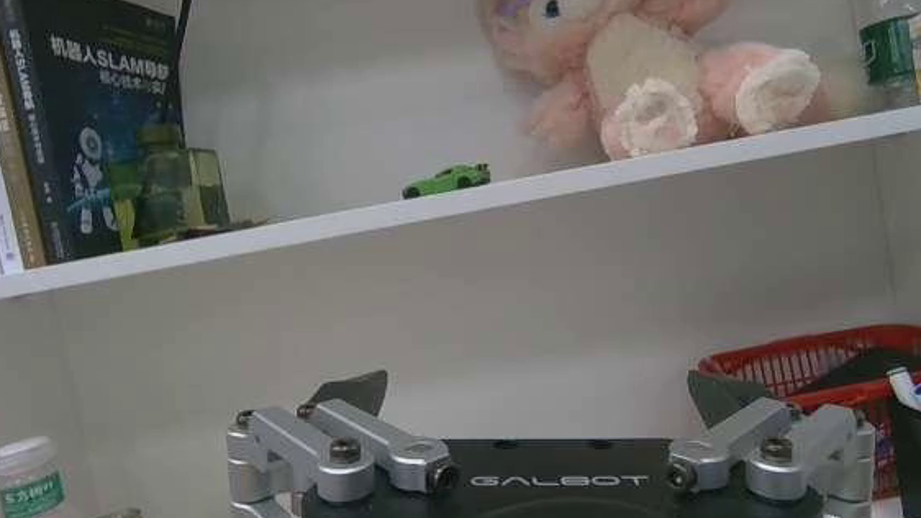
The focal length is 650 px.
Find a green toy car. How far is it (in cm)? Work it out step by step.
Pixel: (449, 177)
Edges: (403, 188), (489, 171)
Apparent size = √((489 − 403)² + (188 − 171)²) = 88 px
Actual size ≈ 7.9 cm
Distance from the camera = focal length × actual size / apparent size = 650 × 7.9 / 88 = 58.4 cm
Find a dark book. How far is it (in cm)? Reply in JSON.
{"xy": [94, 112], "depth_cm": 60.1}
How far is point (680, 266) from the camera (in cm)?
73.7
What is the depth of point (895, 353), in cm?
69.8
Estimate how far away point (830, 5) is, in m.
0.72
